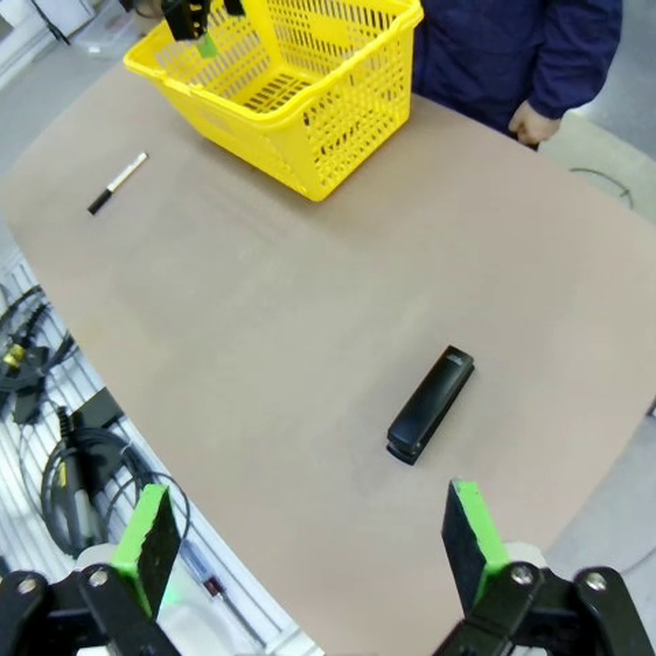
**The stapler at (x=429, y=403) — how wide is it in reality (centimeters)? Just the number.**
3.3

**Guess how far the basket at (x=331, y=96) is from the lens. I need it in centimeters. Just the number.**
48.1

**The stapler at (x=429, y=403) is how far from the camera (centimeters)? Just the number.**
43.9

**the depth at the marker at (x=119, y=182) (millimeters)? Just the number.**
832

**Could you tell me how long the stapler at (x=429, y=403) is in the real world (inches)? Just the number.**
4.6

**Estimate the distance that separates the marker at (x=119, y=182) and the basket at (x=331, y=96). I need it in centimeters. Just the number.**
50.0

